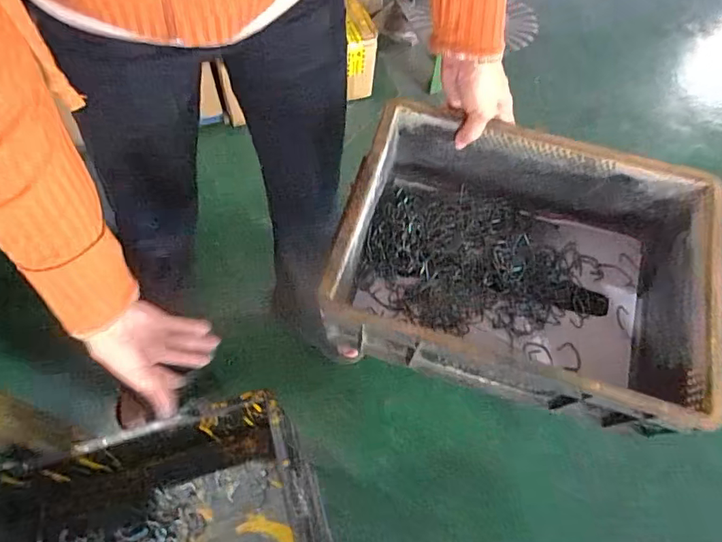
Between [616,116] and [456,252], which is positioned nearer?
[456,252]

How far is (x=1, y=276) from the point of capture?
4.016 ft

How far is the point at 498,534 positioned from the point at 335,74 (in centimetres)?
85.4

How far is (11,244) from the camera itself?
1.215 feet

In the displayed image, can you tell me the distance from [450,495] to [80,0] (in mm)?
960

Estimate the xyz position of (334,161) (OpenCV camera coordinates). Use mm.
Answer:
(-38, -156, 694)

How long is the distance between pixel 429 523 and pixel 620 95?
4.553 feet

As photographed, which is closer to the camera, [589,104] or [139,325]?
[139,325]

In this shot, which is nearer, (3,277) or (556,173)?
(556,173)

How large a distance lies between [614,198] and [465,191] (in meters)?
0.16

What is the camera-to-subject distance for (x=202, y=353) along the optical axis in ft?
1.85

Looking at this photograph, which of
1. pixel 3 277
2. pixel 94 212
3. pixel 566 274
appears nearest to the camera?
pixel 94 212

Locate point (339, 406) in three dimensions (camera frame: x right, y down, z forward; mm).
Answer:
(-46, 285, 1037)

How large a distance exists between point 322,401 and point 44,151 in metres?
0.80

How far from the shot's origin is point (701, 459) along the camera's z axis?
106.7 centimetres

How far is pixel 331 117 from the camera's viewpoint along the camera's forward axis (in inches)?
25.36

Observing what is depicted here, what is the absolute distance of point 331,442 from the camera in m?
1.01

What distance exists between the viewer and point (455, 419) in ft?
3.31

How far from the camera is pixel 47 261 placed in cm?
38.4

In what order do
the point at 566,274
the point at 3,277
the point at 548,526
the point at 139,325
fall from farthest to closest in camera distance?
the point at 3,277
the point at 548,526
the point at 566,274
the point at 139,325

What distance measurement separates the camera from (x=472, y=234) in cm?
55.7

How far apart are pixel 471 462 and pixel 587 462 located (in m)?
0.22

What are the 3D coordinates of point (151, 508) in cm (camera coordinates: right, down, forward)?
(-25.9, 29.3, 60.9)
